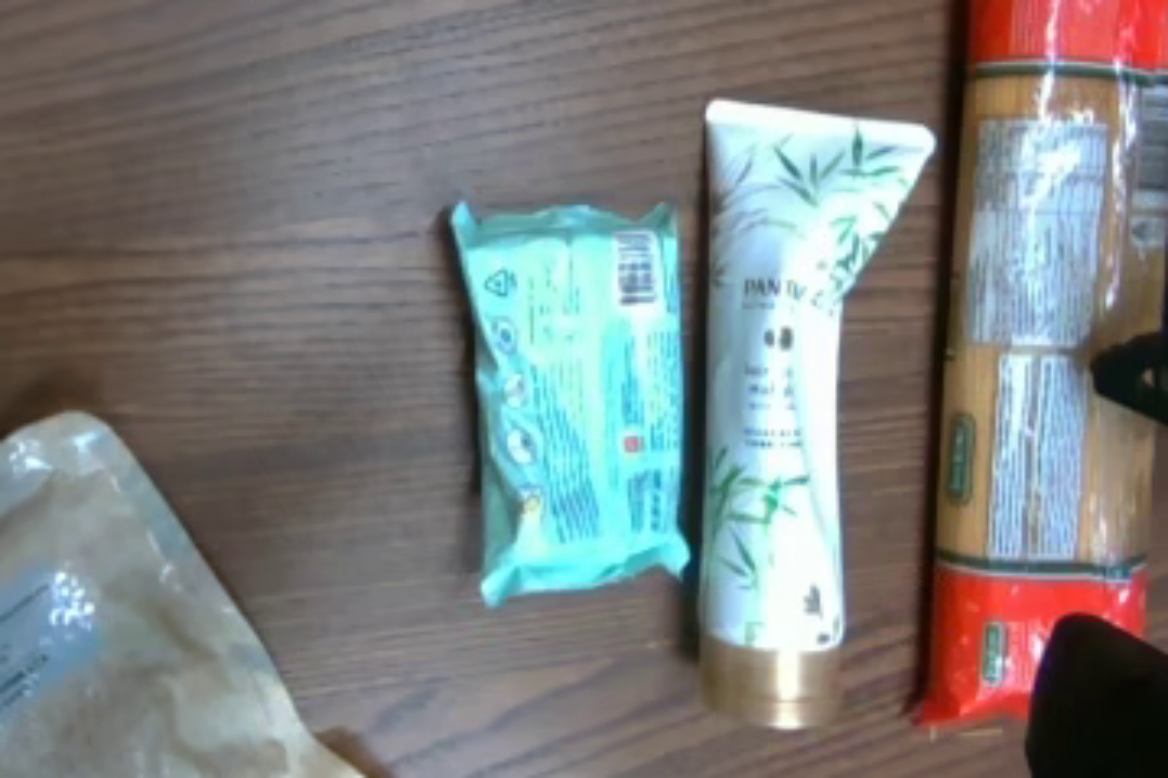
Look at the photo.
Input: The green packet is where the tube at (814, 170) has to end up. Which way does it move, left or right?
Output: Left.
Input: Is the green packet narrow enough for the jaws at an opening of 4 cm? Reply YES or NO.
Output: NO.
